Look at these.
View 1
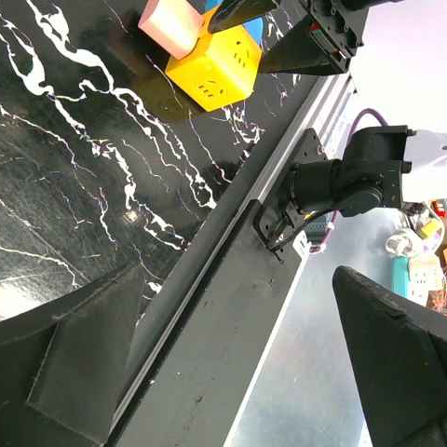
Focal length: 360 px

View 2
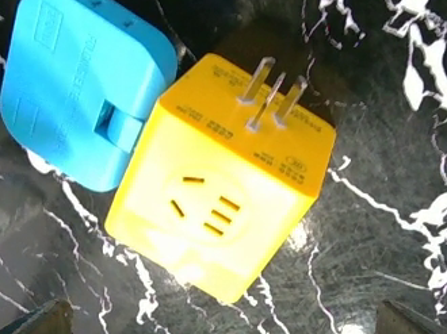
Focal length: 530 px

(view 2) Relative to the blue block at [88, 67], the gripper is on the right.
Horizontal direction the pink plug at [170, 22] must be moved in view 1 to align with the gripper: right.
